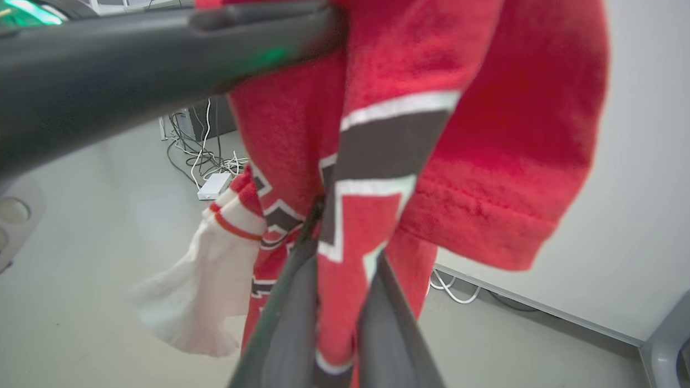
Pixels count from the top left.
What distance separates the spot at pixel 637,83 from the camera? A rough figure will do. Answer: The spot at pixel 637,83 sits about 15 in away.
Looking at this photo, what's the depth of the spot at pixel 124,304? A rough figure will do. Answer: That's 26 in.
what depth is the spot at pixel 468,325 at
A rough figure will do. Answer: 26 in.
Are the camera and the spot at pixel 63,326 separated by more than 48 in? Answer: no
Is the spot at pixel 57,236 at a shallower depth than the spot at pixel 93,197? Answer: yes
